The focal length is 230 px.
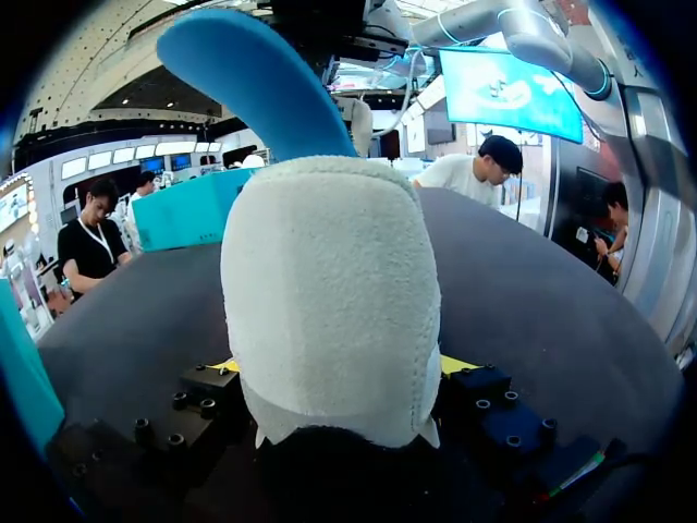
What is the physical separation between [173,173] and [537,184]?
7668mm

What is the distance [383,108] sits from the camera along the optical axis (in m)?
5.362

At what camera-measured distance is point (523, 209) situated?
150.5cm

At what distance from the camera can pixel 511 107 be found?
94.7 centimetres

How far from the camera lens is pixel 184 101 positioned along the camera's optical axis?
13.460 feet

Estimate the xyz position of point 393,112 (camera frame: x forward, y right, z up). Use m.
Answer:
(5.430, 1.344, 4.399)

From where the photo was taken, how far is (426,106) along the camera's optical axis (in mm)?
4775

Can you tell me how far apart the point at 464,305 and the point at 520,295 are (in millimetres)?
74

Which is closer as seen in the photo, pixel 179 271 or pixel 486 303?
pixel 486 303

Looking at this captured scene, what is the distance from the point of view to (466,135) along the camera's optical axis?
12.110 feet

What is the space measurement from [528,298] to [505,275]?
0.167ft

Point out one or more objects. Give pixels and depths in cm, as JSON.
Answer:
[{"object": "shoe", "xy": [328, 295], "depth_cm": 4.6}]

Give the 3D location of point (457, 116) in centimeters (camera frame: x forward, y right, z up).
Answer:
(121.0, 77.2, 104.5)

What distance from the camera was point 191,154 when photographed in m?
5.393

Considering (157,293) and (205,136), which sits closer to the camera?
(157,293)

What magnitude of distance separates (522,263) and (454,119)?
1505 millimetres

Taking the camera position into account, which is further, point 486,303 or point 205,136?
point 205,136

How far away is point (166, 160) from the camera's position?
4753 mm
